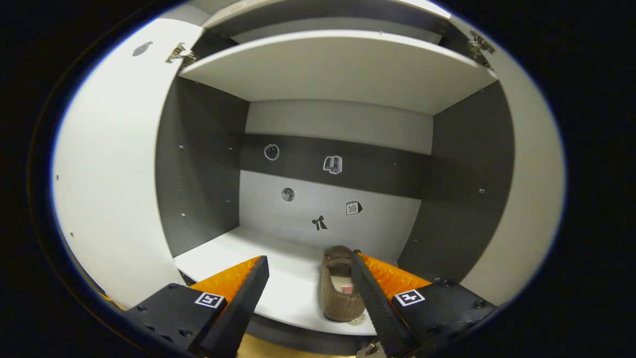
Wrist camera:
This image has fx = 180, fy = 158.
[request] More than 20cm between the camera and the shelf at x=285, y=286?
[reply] Yes.
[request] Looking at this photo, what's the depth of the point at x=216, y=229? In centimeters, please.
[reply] 39.7cm.
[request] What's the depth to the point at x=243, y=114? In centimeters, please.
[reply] 43.5cm.
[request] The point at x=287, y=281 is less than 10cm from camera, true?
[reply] No.
